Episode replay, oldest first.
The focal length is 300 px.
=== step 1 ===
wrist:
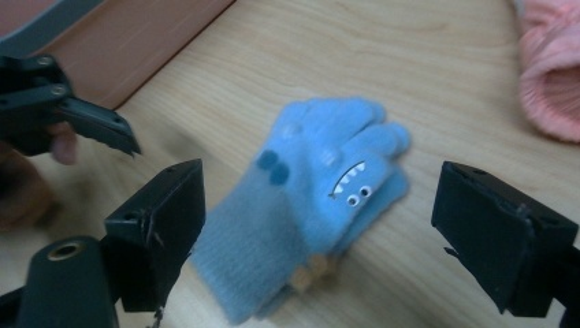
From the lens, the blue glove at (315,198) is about 16.0 centimetres away.
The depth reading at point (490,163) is 15.4 centimetres.
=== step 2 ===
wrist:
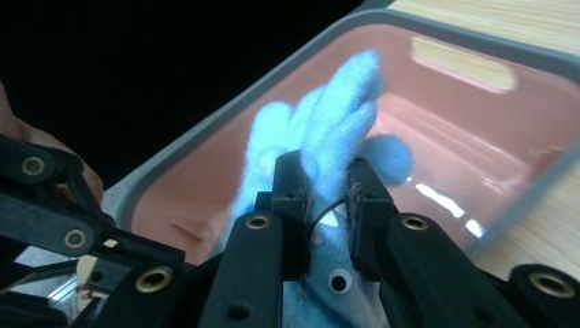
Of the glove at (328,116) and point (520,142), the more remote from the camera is point (520,142).
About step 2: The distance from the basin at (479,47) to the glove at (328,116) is 16.0 centimetres.
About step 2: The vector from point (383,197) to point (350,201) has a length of 0.9 centimetres.
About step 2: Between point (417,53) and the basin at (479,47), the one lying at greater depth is point (417,53).
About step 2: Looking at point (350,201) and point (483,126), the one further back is point (483,126).
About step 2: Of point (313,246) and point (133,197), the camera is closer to point (313,246).
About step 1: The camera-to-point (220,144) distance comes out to 21.6 centimetres.
